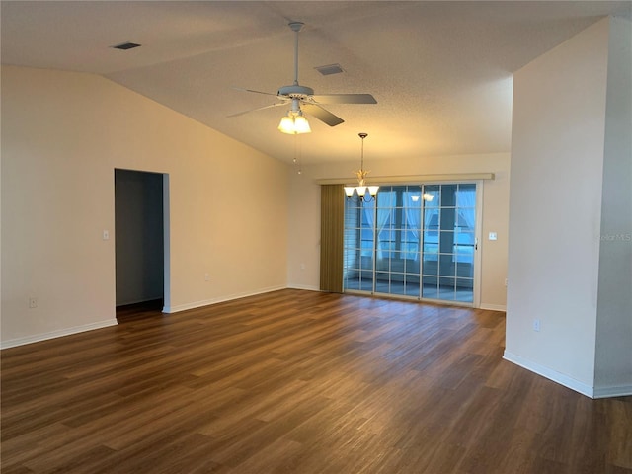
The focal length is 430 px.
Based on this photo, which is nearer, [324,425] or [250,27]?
[324,425]

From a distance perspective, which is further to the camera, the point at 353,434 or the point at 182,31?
the point at 182,31

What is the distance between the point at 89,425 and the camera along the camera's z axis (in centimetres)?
308

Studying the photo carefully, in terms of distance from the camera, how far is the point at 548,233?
13.4 feet

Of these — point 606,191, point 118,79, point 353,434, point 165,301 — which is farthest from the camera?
point 165,301

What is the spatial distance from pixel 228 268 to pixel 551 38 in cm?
593

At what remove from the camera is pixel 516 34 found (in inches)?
146

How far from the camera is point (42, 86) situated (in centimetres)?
510

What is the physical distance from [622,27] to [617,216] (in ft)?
5.05

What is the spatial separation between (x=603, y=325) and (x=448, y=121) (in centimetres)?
341

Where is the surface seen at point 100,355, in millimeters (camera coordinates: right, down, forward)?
(-2342, 1292, 4633)

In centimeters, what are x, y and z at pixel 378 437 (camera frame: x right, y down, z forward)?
(43, 138, 293)

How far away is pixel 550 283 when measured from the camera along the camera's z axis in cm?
404

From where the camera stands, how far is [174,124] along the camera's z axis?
6.66 metres

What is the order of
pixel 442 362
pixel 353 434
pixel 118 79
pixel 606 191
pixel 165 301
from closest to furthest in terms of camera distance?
pixel 353 434 < pixel 606 191 < pixel 442 362 < pixel 118 79 < pixel 165 301

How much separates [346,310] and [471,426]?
4079 mm

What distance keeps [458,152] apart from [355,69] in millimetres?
3453

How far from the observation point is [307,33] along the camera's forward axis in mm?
3932

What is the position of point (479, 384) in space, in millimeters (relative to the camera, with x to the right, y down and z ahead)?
(1498, 1353, 3910)

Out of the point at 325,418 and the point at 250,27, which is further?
the point at 250,27

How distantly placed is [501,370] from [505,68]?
3.08 meters

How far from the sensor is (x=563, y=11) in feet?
11.0

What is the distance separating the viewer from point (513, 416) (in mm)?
3273
